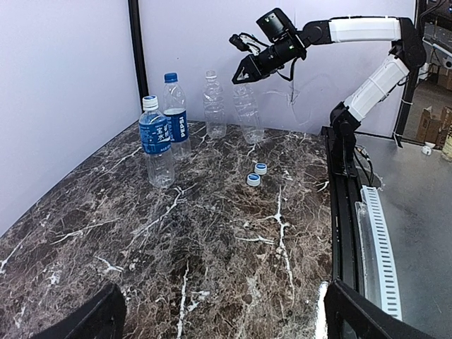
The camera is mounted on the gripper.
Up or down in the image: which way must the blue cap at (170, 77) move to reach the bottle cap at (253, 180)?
down
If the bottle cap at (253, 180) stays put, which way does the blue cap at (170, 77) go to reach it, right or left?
right
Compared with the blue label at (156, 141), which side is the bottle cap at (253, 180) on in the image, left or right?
right
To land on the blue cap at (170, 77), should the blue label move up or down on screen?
up
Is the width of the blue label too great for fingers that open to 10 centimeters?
no
